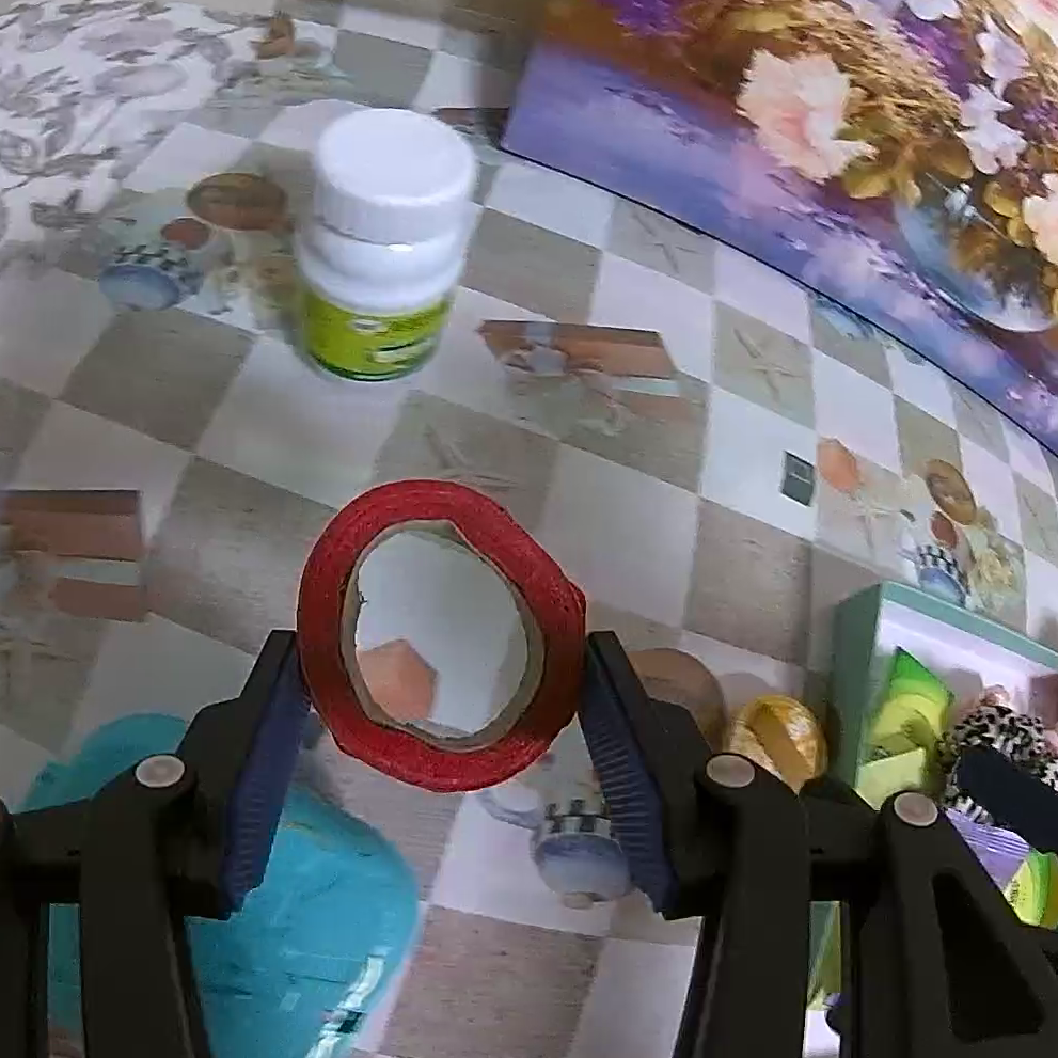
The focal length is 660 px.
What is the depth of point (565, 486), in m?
0.257
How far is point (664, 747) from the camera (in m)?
0.080
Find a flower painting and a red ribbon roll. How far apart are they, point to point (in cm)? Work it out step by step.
Flower painting: at (857, 22), depth ~ 22.8 cm
Red ribbon roll: at (442, 764), depth ~ 11.0 cm
Offset in the image plane ~ 36.7 cm
Depth offset = 22.8 - 11.0 = 11.8 cm
Total distance = sqrt(offset in the image plane**2 + depth offset**2) = sqrt(36.7**2 + 11.8**2) = 38.6 cm
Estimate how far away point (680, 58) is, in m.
0.277
